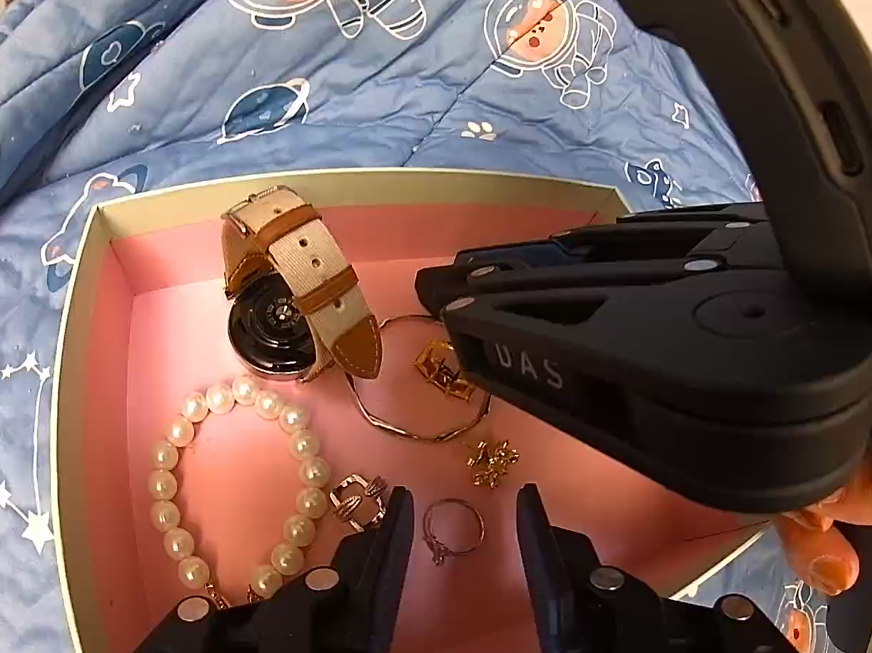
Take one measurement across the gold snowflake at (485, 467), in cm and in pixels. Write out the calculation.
Real size ~ 1.9 cm
Edge pixels: (473, 484), (506, 441)
Apparent size = sqrt((506 - 473)**2 + (484 - 441)**2) = 54 px
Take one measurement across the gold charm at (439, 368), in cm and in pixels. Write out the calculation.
Real size ~ 2.1 cm
Edge pixels: (426, 345), (456, 398)
Apparent size = sqrt((456 - 426)**2 + (398 - 345)**2) = 61 px
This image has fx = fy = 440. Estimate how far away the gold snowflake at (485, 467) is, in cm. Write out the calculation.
Depth = focal length * real size / apparent size = 440 * 1.9 / 54 = 15.5 cm
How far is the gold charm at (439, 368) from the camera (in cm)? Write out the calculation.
Depth = focal length * real size / apparent size = 440 * 2.1 / 61 = 15.1 cm
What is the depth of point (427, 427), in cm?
14.7
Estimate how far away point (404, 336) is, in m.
0.159
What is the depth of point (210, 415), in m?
0.124
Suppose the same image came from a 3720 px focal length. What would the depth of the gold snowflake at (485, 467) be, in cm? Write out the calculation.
Depth = focal length * real size / apparent size = 3720 * 1.9 / 54 = 130.9 cm
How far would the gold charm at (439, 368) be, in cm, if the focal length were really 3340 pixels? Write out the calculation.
Depth = focal length * real size / apparent size = 3340 * 2.1 / 61 = 115.0 cm
